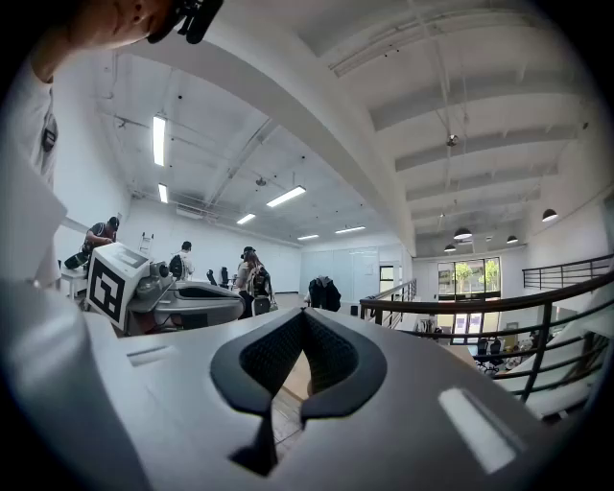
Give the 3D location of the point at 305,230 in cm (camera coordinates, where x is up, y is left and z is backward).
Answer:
(60.6, 9.8, -705.0)

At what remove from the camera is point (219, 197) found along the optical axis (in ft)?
13.802

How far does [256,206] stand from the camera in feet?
17.643

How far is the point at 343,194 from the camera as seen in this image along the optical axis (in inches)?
169.98

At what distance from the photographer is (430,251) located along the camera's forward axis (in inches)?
209.90

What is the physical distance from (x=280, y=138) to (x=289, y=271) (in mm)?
5856

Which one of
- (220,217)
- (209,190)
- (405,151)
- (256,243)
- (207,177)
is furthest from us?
(256,243)

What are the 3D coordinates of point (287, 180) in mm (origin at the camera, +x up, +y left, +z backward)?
(1712, 555, -3789)

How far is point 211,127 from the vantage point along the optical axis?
184.1 centimetres

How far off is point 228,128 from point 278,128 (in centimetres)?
88.0

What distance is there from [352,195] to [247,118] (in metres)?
3.486

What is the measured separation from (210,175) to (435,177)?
19.306 feet

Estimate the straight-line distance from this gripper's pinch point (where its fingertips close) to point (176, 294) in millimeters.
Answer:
155

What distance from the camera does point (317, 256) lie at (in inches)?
261.22

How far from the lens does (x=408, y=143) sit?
7.178 feet

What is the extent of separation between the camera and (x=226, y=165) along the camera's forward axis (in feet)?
9.360

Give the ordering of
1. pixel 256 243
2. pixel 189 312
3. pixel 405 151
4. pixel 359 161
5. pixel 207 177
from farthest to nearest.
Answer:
1. pixel 256 243
2. pixel 207 177
3. pixel 405 151
4. pixel 359 161
5. pixel 189 312

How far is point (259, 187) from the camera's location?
4.115 metres

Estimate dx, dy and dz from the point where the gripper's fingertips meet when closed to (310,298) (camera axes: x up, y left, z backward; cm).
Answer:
(-100.8, -6.0, -255.3)

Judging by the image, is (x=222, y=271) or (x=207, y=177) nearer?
(x=207, y=177)

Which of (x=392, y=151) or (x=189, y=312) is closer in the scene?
(x=189, y=312)

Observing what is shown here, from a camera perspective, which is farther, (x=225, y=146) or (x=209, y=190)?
(x=209, y=190)

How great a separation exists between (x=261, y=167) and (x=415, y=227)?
639.3cm

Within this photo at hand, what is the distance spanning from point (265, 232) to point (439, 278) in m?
8.249

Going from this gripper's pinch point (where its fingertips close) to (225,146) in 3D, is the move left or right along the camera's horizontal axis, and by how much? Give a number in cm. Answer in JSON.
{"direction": "left", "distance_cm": 158.7}

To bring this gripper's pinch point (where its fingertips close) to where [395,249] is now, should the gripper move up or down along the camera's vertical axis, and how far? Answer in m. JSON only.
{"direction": "down", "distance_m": 0.212}

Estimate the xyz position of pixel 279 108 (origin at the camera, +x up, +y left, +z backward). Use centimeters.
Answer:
(81.7, 17.0, -68.9)
